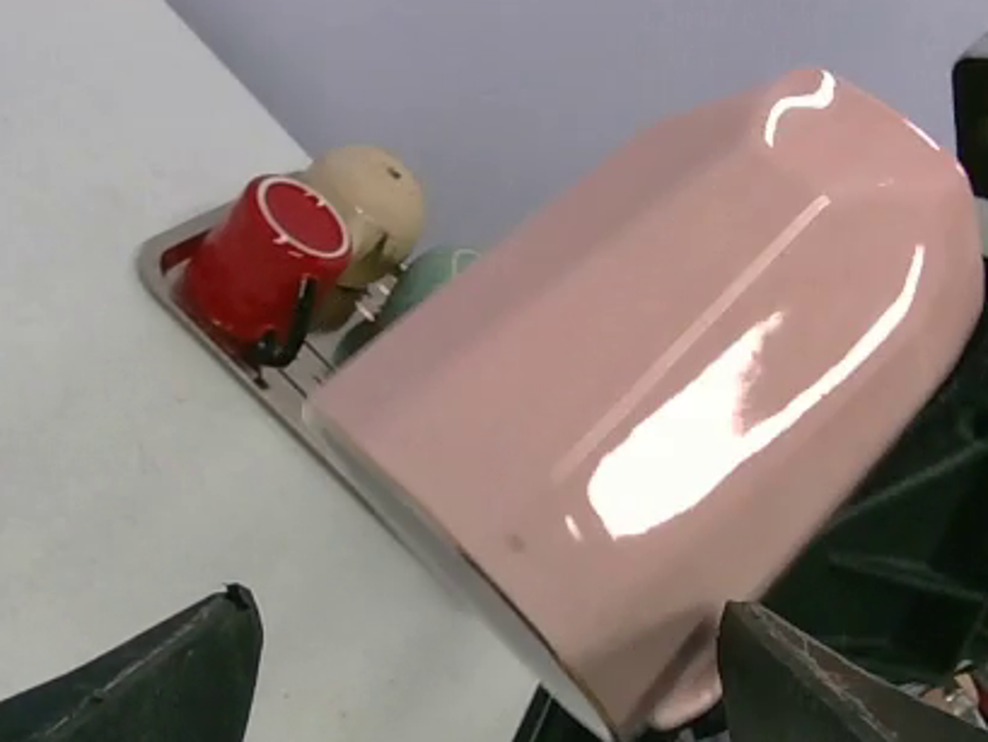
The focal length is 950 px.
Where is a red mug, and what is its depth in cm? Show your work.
Location: (281, 240)
Endpoints: (220, 332), (315, 192)
Apparent size = √((315 − 220)² + (332 − 192)²) = 169 px
True size ≈ 11.6 cm
Distance = focal length × true size ÷ apparent size = 950 × 11.6 ÷ 169 = 65.2 cm
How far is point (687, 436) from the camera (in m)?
0.149
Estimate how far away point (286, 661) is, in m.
0.549
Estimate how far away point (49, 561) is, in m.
0.480
